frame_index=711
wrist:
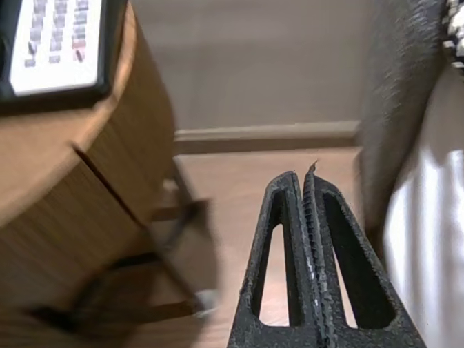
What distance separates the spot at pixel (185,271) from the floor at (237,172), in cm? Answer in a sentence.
Measured point to point, the spot at pixel (185,271) and the floor at (237,172) are 27.1 centimetres apart.
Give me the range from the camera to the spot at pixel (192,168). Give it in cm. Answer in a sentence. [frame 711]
The distance between the lens and the spot at pixel (192,168) is 110.3 centimetres.
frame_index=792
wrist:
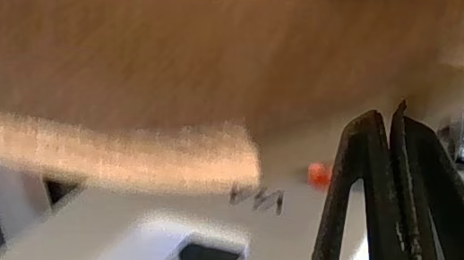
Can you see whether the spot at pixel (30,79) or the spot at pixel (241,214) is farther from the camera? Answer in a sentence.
In this photo, of the spot at pixel (30,79) and the spot at pixel (241,214), the more distant one is the spot at pixel (241,214).
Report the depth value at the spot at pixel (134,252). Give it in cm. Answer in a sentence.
From the lens, the spot at pixel (134,252) is about 30.4 centimetres away.
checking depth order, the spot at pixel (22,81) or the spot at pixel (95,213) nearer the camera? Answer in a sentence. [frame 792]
Depth-wise, of the spot at pixel (22,81) and the spot at pixel (95,213), the nearer is the spot at pixel (22,81).
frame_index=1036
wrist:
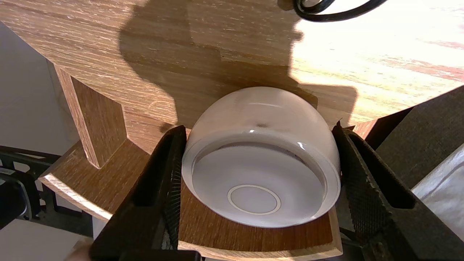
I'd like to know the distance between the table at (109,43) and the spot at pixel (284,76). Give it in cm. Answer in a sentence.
The real-world distance between the table at (109,43) and the spot at pixel (284,76) is approximately 10.1 centimetres.
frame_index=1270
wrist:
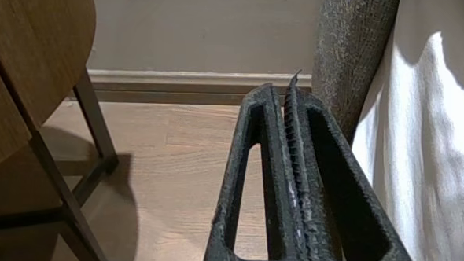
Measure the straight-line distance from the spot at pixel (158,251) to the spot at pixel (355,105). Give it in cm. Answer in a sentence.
The vector from the spot at pixel (158,251) to the spot at pixel (355,105) has a length of 45.9 centimetres.
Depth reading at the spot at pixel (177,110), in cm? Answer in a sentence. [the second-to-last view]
The spot at pixel (177,110) appears at a camera distance of 16.0 centimetres.
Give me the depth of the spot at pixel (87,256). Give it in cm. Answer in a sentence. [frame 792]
From the lens, the spot at pixel (87,256) is about 27.9 centimetres away.
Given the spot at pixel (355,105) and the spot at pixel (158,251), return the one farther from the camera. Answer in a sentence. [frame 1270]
Of the spot at pixel (355,105) and the spot at pixel (158,251), the more remote from the camera is the spot at pixel (158,251).
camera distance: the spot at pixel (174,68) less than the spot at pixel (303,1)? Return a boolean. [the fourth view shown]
false
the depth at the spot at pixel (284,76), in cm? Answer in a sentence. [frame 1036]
Relative to the camera, the spot at pixel (284,76) sits at a depth of 12.7 centimetres.
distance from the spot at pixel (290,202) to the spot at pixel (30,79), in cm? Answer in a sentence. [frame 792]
The direct distance between the spot at pixel (290,202) and the spot at pixel (30,79) works out to 14.1 centimetres.
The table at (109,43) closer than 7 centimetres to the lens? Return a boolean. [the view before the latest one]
false
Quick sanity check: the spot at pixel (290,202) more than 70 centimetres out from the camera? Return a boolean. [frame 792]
false
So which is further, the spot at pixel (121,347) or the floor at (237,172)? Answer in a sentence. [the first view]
Between the spot at pixel (121,347) and the floor at (237,172), the greater distance from the camera belongs to the floor at (237,172).
